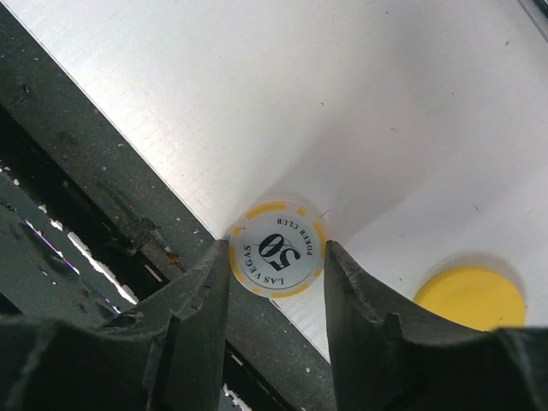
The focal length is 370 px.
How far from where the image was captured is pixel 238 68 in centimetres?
13.7

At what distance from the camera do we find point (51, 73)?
0.479 feet

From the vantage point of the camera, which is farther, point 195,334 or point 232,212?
point 232,212

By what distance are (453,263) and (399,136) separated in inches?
2.34

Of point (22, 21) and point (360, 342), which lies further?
point (22, 21)

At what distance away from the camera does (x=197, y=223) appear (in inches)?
6.47

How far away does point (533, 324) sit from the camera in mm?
161

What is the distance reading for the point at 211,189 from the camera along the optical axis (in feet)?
0.48

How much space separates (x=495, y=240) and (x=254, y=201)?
10.2cm

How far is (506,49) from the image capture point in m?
0.14

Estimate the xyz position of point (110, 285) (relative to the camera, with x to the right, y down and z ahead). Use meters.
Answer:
(-0.067, 0.033, 0.152)

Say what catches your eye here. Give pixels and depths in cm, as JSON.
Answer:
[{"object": "dark rail", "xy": [45, 170], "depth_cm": 15.1}, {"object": "yellow button", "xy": [468, 295], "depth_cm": 15.3}, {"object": "yellow-and-white fifty chip", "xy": [274, 257], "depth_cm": 14.8}, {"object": "table", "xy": [431, 103], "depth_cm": 14.0}]

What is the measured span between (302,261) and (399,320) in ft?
0.26

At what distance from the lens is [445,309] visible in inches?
6.05

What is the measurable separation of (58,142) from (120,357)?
134mm

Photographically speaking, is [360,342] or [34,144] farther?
[34,144]

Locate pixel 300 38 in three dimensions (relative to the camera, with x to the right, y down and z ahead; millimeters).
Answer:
(10, -61, 135)

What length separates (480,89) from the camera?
5.50 inches
